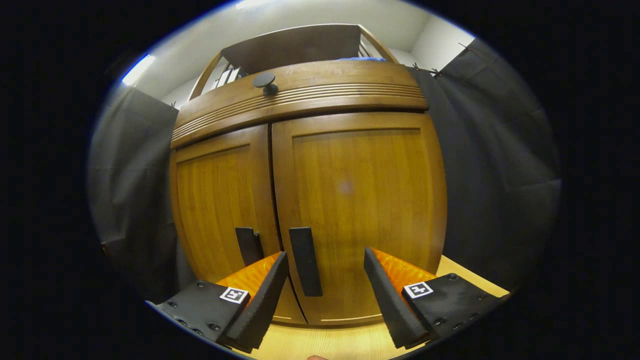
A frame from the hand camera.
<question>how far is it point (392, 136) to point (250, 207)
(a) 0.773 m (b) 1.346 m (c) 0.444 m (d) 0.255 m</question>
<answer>d</answer>
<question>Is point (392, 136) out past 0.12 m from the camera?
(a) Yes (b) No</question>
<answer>a</answer>
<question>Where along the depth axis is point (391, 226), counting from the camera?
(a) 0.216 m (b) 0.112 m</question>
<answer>a</answer>
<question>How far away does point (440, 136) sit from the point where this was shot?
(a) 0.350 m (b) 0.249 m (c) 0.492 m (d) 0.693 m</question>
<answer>d</answer>
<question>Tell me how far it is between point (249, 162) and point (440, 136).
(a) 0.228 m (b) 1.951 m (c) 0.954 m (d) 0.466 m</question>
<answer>c</answer>
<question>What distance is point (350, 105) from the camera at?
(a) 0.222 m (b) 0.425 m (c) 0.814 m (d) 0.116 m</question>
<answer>a</answer>
